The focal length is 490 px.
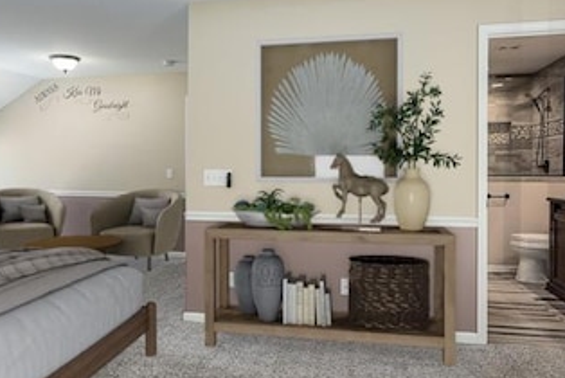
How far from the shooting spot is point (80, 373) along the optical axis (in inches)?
82.5

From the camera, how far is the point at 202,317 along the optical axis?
3.64 m

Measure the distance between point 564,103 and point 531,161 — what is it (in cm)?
69

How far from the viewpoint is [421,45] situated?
3.29 meters

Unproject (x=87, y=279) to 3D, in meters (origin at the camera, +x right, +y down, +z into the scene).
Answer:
(-0.97, 0.45, 2.36)

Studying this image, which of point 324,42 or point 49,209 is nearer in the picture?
point 324,42

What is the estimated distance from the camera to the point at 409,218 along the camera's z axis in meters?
3.07

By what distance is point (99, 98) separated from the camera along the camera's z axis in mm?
6372

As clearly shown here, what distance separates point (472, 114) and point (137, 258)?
12.4 ft

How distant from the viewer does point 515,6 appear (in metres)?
3.19

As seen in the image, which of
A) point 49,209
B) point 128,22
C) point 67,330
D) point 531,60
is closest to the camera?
point 67,330

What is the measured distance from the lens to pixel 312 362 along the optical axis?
294cm

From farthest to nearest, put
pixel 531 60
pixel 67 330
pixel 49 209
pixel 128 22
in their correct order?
1. pixel 49 209
2. pixel 531 60
3. pixel 128 22
4. pixel 67 330

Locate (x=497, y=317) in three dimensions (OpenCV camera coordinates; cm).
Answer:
(162, 97, 388)

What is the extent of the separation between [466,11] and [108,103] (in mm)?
4706

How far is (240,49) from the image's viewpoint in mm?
3527

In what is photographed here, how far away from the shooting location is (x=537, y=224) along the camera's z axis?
17.8ft

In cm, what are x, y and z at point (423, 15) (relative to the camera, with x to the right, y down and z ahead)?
(93, -116, 329)

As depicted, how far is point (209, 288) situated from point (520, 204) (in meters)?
3.85

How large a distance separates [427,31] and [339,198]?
1.26m

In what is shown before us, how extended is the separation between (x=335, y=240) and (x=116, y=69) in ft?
13.9

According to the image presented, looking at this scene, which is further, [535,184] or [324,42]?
[535,184]

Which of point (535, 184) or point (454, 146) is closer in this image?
point (454, 146)
